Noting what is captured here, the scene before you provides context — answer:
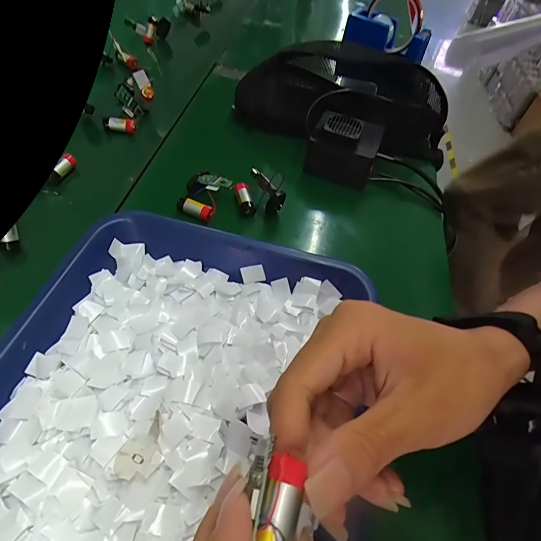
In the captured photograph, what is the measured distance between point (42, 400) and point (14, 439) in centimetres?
2.5

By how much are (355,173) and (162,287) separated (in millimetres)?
256

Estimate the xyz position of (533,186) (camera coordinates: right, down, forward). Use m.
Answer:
(0.456, -0.146, 0.616)

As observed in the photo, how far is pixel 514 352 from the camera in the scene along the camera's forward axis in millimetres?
181

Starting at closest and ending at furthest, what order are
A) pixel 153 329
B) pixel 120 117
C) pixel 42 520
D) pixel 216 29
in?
pixel 42 520, pixel 153 329, pixel 120 117, pixel 216 29

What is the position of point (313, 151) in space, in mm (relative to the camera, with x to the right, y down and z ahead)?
(50, -138, 414)

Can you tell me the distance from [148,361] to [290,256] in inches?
5.59

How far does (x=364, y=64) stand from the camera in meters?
0.513

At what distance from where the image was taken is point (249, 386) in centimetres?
24.7

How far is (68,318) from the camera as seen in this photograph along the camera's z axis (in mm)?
273

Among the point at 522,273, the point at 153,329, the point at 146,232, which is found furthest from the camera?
the point at 522,273

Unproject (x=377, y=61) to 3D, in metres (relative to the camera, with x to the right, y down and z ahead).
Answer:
(0.150, -0.294, 0.501)

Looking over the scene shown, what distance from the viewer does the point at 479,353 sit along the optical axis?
0.162 meters

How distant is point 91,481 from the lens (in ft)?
0.700

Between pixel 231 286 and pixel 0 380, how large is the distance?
17.3cm

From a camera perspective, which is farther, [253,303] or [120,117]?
[120,117]

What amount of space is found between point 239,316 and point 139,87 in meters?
0.359

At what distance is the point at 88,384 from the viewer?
246 mm

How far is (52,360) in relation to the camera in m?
0.255

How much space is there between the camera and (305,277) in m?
0.312

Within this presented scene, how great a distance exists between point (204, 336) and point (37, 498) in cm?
13.4

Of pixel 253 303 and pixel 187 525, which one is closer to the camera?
pixel 187 525
